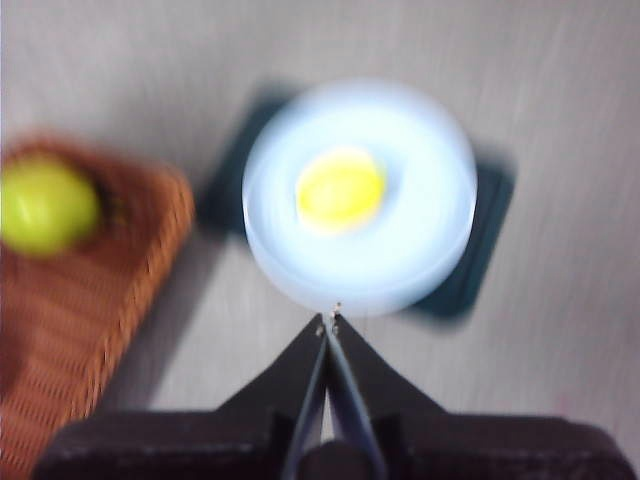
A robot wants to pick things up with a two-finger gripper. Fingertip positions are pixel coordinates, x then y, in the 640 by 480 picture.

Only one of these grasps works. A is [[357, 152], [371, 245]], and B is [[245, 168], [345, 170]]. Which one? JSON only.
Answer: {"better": "A", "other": "finger_hits_object"}

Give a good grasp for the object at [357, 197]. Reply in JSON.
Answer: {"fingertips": [[289, 198], [394, 198]]}

